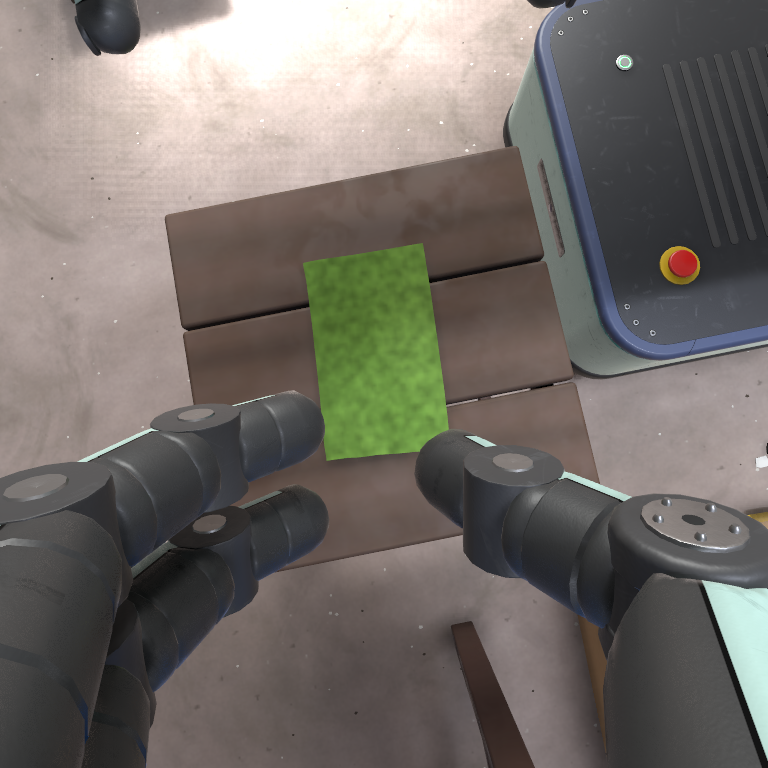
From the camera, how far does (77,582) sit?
0.068 metres

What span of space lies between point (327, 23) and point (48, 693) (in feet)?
3.706

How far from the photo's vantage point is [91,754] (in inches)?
2.90

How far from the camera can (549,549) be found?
102mm

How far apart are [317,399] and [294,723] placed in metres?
0.661

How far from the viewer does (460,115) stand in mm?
910

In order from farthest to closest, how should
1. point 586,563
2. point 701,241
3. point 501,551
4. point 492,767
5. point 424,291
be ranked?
point 701,241
point 492,767
point 424,291
point 501,551
point 586,563

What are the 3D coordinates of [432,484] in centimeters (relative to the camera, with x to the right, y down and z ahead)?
(1.3, 2.7, 13.7)

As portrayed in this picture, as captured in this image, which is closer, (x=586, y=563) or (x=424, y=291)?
(x=586, y=563)

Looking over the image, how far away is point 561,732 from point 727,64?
977 mm

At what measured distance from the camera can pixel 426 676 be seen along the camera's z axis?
0.808 m

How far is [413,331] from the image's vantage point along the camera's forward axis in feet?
1.378

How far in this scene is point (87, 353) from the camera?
0.876 metres

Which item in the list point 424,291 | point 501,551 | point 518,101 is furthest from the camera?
point 518,101

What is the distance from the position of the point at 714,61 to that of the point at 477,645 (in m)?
0.834

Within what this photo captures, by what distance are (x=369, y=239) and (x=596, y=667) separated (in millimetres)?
726

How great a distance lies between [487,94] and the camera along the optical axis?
2.998 ft

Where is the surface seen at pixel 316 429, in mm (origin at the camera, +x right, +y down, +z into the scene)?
(-19, 13, 140)

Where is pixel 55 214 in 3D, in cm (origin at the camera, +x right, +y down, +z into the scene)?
(-59.0, -30.4, 90.5)

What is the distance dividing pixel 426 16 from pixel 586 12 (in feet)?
1.299

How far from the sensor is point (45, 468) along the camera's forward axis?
9.5cm

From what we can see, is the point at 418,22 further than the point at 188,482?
Yes

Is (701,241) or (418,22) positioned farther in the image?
(418,22)
